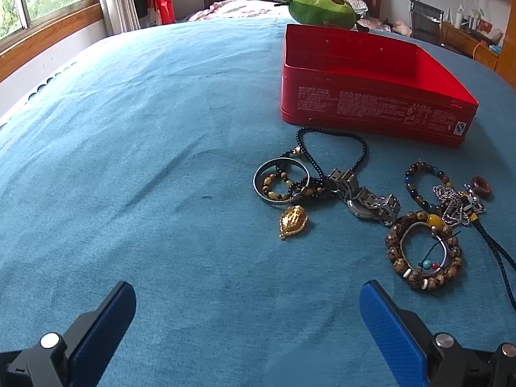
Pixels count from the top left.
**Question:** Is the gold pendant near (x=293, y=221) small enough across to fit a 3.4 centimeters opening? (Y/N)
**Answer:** Y.

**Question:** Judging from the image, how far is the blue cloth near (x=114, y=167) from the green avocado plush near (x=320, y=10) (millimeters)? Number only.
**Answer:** 630

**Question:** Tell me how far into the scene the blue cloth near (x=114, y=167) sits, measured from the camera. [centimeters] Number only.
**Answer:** 25.9

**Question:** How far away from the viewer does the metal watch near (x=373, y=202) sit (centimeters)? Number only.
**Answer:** 21.0

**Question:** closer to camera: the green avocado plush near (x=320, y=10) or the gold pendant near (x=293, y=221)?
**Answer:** gold pendant

